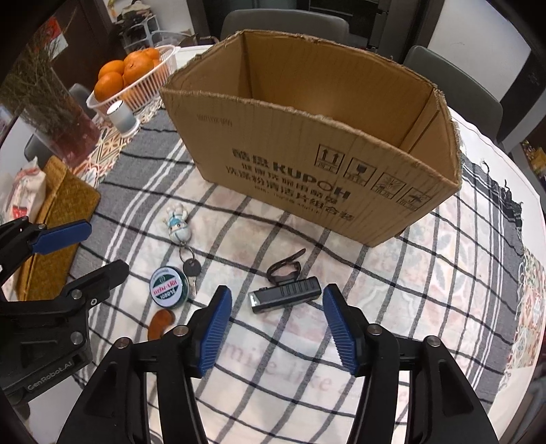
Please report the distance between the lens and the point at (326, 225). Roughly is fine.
About 0.23 metres
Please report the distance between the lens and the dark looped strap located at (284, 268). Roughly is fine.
About 0.23 metres
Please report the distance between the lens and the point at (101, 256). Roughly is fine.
About 0.24 metres
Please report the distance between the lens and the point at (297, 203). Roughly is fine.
About 0.21 metres
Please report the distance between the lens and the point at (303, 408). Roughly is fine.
About 0.18 metres
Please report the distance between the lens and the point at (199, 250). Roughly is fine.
About 0.24 metres
